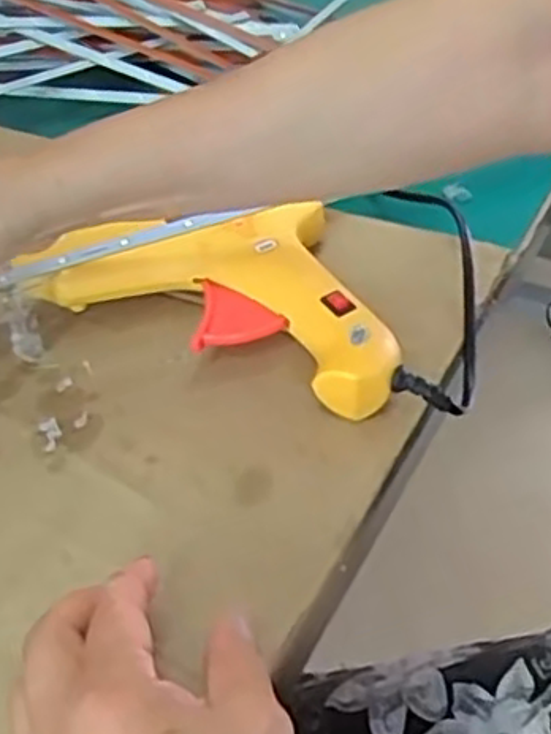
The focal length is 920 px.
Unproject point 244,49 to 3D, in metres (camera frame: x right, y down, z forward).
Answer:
(-0.023, -0.243, 0.685)

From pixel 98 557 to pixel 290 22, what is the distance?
50.5cm

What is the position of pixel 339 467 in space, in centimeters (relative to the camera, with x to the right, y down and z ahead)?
(2.7, 4.2, 39.9)

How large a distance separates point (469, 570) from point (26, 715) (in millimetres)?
1152

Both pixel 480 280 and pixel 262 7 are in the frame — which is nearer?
pixel 480 280

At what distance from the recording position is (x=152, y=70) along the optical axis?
0.665 metres

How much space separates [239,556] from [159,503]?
4.2 cm

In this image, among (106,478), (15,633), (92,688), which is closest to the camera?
(92,688)

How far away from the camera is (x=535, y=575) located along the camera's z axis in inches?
54.26

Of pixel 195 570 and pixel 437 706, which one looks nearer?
pixel 195 570

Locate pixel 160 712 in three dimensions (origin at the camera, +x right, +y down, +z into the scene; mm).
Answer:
(-33, 99, 271)

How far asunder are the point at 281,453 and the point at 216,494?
3.5 cm

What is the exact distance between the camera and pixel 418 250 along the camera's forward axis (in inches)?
19.90

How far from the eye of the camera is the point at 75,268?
1.489ft

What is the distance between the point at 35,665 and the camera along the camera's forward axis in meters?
0.295

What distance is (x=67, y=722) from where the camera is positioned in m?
0.269

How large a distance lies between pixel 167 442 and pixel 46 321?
0.115m

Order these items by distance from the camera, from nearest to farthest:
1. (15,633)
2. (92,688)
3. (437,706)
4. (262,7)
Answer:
1. (92,688)
2. (15,633)
3. (437,706)
4. (262,7)

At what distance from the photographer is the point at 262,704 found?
0.948ft

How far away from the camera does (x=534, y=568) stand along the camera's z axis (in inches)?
54.34

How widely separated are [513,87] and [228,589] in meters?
0.211

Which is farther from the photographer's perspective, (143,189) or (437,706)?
(437,706)

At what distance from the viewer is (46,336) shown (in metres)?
0.471
